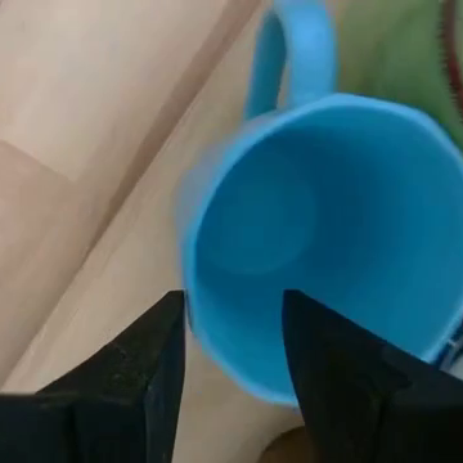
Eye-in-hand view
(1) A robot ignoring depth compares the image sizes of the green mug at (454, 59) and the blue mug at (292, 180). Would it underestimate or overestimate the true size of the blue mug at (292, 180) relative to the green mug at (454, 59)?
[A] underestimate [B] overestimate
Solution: A
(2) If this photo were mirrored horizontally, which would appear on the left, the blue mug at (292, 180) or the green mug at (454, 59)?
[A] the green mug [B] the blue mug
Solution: A
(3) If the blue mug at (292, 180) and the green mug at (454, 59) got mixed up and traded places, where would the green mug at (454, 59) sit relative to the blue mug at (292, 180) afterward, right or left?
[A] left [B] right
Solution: A
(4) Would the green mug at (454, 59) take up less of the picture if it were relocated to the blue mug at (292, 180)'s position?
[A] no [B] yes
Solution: B
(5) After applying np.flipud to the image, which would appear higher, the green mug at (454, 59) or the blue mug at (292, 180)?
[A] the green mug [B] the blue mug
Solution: B
